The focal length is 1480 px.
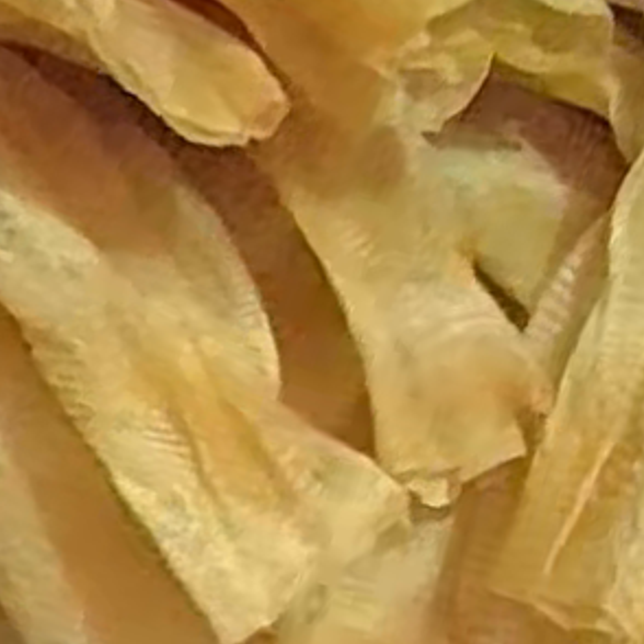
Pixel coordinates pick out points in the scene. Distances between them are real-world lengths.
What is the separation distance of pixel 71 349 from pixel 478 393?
0.109m

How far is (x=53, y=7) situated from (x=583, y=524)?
18.5 cm

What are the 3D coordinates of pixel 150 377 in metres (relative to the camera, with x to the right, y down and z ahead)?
(-0.044, 0.014, 0.392)

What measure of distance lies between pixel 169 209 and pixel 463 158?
0.094 meters

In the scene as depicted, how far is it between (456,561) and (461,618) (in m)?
0.016

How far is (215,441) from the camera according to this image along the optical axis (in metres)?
0.382

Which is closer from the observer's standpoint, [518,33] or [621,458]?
[621,458]

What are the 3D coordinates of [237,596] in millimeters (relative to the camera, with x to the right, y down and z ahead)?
(-20, 65, 362)

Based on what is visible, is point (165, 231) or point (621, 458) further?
point (165, 231)

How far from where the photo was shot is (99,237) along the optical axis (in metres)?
0.417

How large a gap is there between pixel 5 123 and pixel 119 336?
8.6 centimetres

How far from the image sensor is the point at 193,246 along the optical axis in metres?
0.430

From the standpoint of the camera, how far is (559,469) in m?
0.392

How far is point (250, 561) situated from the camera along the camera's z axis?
36.5 cm

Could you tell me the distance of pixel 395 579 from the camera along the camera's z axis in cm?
41.6

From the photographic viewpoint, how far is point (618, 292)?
1.338ft

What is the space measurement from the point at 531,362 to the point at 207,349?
0.294ft

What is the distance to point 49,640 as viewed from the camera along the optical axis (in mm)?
413

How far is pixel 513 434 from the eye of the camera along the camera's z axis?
404mm

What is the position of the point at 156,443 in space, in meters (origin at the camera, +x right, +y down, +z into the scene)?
(-0.041, 0.030, 0.382)
